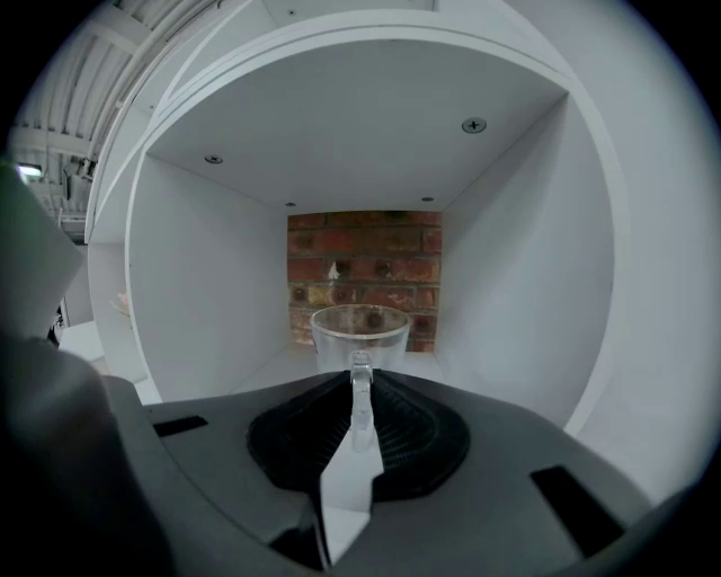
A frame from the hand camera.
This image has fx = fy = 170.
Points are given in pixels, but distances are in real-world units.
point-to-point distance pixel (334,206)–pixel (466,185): 0.173m
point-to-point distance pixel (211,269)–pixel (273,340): 0.151m
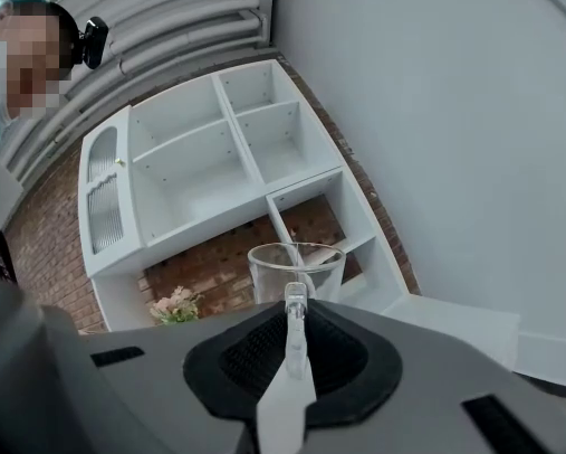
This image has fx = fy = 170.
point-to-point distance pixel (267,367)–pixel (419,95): 0.800m
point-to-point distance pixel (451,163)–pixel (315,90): 0.952m
